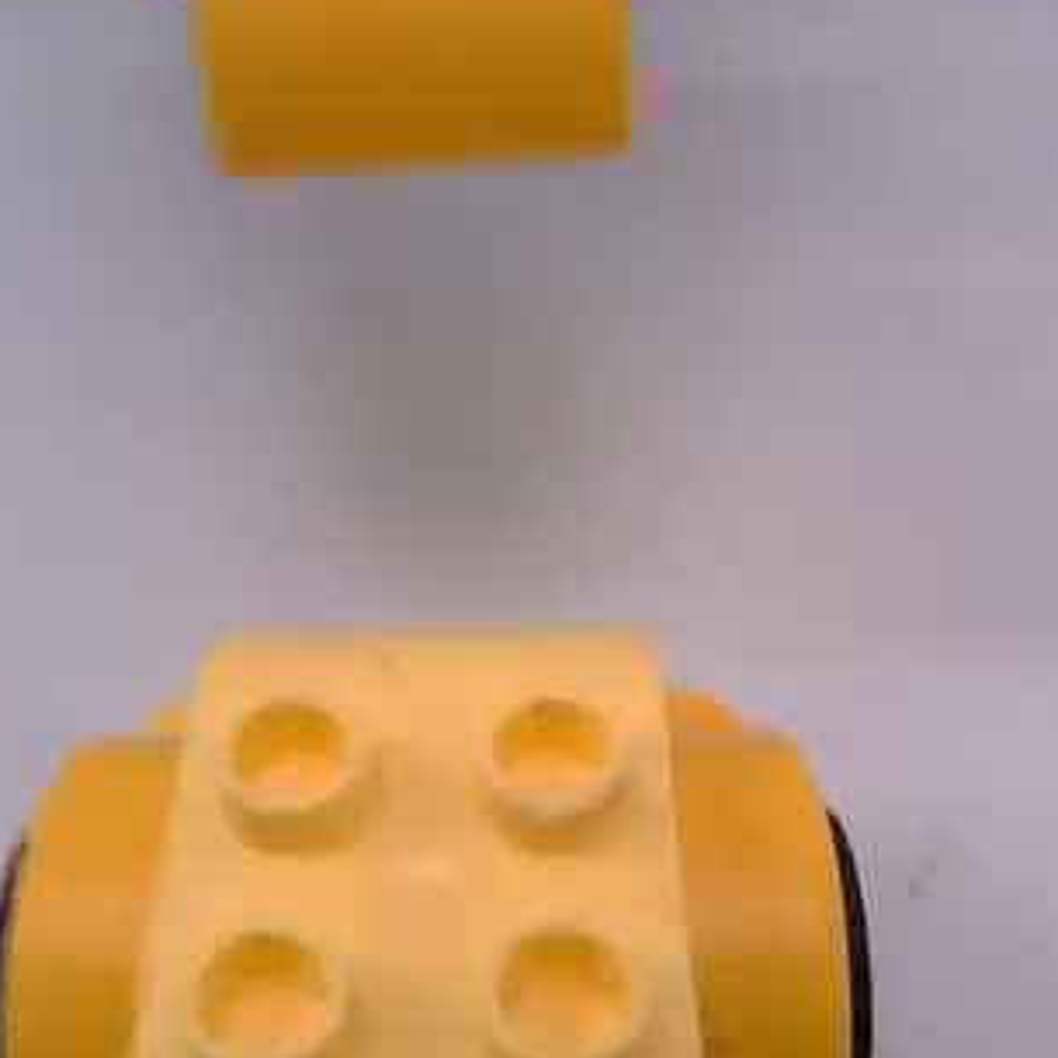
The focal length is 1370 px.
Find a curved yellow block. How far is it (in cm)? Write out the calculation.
Location: (407, 1)
Edge pixels: (195, 8), (626, 8)
Apparent size = 626 - 195 = 431 px
Real size ≈ 3.3 cm
Depth = focal length * real size / apparent size = 1370 * 3.3 / 431 = 10.5 cm
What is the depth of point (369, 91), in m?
0.105
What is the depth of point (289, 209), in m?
0.203
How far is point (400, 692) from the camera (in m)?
0.091
